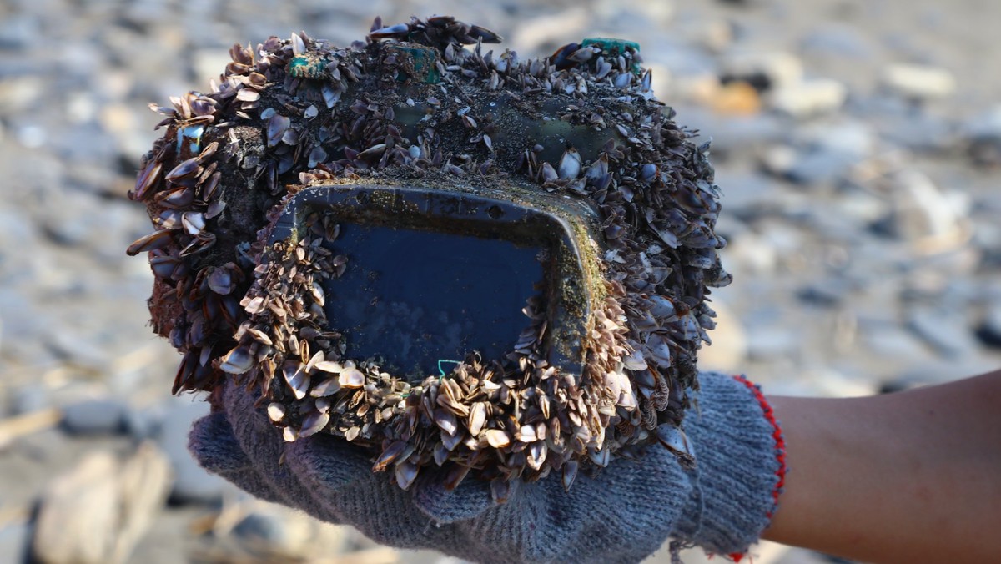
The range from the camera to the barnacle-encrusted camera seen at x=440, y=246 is 483 millimeters.
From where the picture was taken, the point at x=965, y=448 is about 525 millimeters away.
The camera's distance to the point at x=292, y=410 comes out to 483 millimeters.
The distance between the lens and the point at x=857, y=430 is 529 millimeters.
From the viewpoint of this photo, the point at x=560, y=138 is 491 millimeters away.
